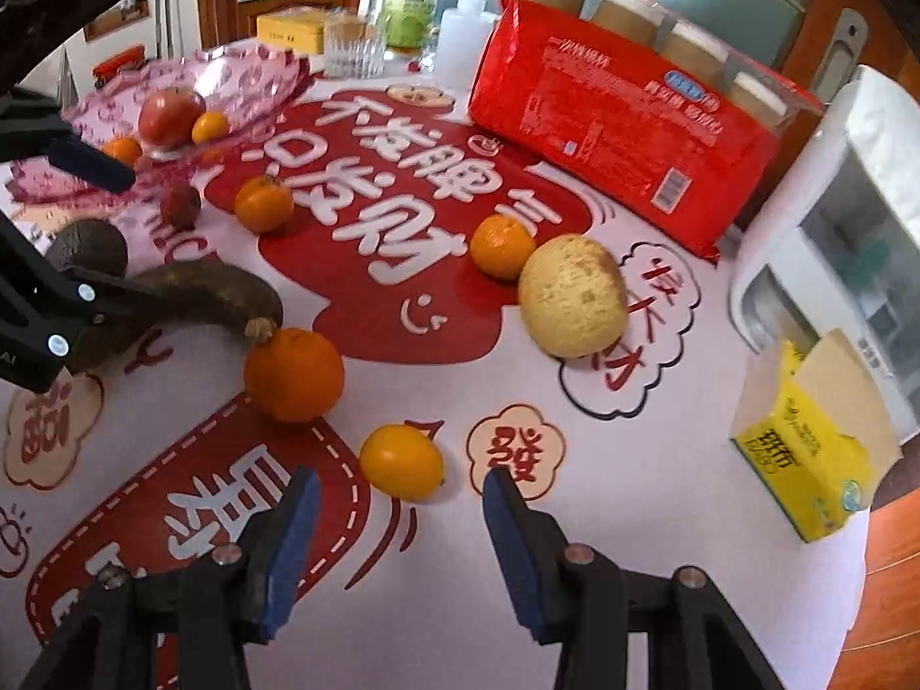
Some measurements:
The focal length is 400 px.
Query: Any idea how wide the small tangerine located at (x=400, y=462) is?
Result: Maybe 3.7 centimetres.
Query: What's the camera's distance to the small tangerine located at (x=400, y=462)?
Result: 16.1 centimetres from the camera.
